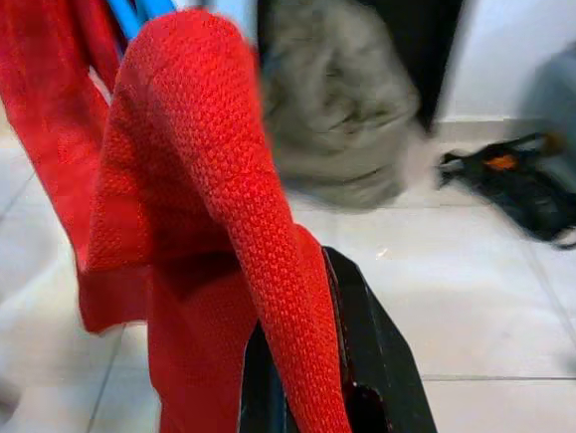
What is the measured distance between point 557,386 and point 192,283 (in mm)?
1039

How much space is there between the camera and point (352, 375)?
0.204 feet

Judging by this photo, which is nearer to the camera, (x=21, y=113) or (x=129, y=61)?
(x=129, y=61)

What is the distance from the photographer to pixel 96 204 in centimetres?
9.0

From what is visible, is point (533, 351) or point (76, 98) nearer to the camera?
point (76, 98)

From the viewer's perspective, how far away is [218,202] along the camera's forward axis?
61mm

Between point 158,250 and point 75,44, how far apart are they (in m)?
0.11

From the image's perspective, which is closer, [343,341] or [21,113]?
[343,341]

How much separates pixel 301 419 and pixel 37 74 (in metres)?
0.17

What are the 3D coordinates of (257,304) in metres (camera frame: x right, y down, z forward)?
(-0.005, 0.013, 0.062)

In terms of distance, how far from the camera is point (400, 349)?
0.07m

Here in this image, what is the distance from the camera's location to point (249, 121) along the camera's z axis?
0.06m

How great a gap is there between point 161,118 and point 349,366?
0.05 meters

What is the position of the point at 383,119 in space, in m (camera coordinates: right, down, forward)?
(0.241, -0.245, 1.016)

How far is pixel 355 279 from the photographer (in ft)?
0.27

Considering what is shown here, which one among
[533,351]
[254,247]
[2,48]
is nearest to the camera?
[254,247]

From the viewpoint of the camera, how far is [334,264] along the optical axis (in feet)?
0.28

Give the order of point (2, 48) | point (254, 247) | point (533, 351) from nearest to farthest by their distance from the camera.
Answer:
point (254, 247)
point (2, 48)
point (533, 351)

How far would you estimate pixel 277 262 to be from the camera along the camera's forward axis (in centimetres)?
6.0

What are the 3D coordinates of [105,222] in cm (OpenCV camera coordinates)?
(-4.2, 0.1, 9.2)

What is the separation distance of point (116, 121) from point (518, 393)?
1036mm

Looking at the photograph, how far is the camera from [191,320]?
4.60 inches
